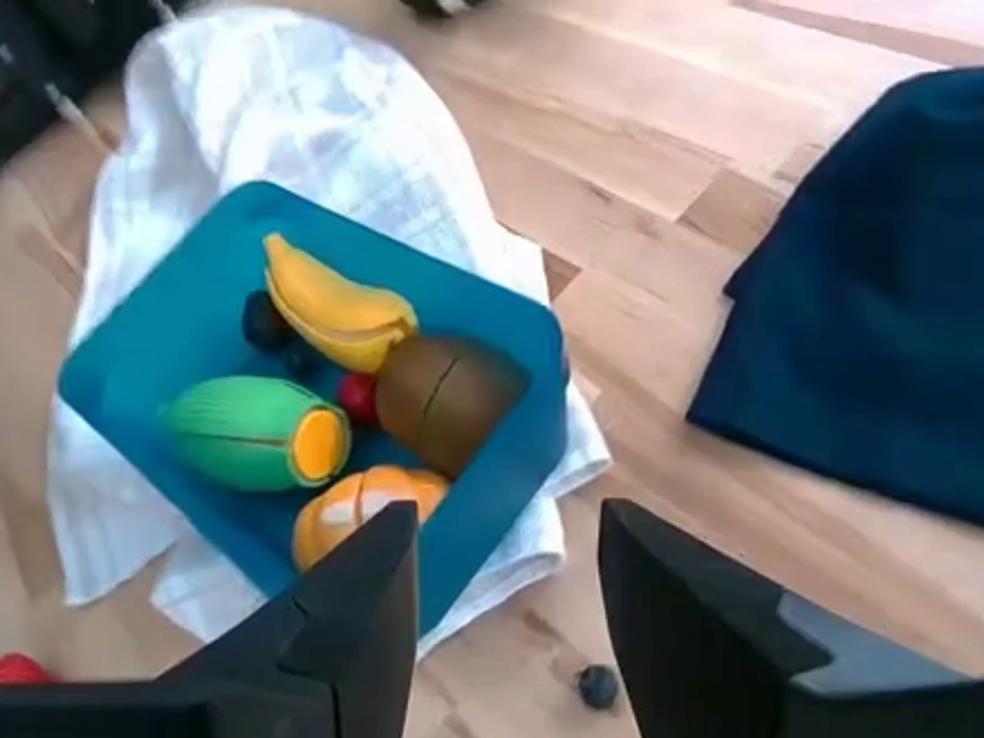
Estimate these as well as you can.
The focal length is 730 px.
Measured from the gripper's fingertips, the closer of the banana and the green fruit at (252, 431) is the green fruit.
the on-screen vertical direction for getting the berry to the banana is up
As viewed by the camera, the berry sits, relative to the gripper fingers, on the right.
